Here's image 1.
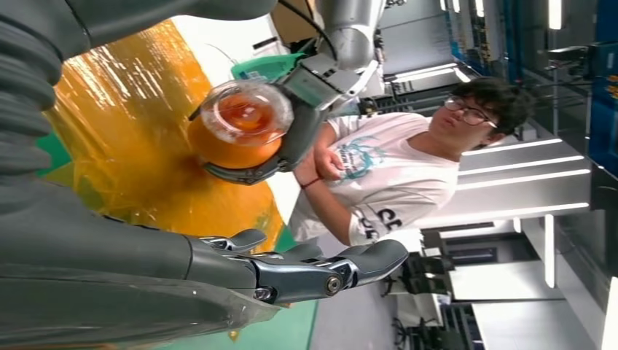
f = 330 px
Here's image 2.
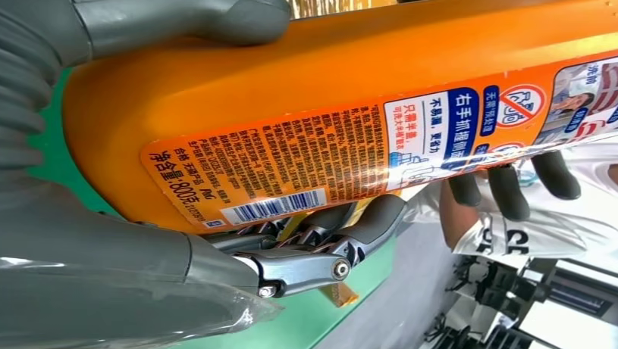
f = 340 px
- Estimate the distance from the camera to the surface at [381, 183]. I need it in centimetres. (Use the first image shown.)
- 91.5 cm.
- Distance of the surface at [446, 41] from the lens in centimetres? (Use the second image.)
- 10.7 cm.
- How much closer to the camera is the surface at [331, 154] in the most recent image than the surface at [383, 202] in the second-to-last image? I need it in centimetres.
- 80.4 cm.
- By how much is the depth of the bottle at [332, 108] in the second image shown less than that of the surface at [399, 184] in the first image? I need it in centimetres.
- 80.0 cm.
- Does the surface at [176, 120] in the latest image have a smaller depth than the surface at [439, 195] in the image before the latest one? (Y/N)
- Y.
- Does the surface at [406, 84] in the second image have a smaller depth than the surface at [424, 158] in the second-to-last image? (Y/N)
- Y.
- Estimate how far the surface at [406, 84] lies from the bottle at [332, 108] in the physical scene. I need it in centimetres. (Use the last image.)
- 2.5 cm.
